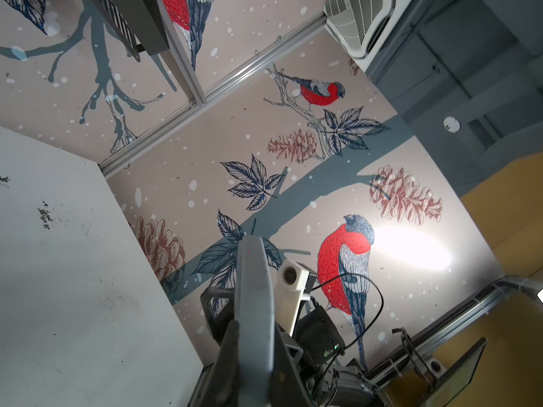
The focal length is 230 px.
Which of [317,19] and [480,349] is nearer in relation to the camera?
[480,349]

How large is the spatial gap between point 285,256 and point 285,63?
2.115ft

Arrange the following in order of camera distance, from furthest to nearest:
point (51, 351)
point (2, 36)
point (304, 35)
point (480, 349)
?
point (304, 35) → point (480, 349) → point (2, 36) → point (51, 351)

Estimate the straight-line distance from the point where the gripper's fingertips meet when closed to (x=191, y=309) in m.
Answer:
0.762

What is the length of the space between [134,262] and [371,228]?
73.1 cm

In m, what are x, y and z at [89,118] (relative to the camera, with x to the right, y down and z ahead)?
(-0.507, -0.222, 0.586)

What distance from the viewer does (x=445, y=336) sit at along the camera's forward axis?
752 millimetres

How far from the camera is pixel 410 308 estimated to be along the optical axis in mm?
775

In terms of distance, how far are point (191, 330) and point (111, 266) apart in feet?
1.154

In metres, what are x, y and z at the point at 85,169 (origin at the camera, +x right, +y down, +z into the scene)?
(-0.559, -0.095, 0.633)

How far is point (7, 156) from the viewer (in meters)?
0.415

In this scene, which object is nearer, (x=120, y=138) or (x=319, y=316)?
(x=319, y=316)

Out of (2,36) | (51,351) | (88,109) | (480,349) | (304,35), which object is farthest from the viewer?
(304,35)

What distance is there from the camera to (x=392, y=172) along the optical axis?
781 millimetres

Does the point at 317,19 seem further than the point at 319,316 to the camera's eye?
Yes

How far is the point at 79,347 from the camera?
0.360 meters

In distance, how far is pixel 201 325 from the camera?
2.450 feet

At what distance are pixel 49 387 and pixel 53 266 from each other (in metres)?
0.185

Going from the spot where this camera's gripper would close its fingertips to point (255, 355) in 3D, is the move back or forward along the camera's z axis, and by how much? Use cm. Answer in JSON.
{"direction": "back", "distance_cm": 3.1}

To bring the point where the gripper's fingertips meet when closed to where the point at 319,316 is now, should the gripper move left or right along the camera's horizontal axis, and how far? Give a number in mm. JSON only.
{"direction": "right", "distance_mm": 78}

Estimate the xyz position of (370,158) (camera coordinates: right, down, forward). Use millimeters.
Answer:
(321, -138, 784)

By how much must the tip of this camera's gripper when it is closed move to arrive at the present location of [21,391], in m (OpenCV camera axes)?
(-0.306, 0.173, 0.170)

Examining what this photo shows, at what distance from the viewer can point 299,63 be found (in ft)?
2.726

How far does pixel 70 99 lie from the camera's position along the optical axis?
51.2 cm

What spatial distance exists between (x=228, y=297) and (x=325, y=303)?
1.837 ft

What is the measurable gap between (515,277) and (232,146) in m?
0.953

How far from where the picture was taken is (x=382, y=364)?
2.462 feet
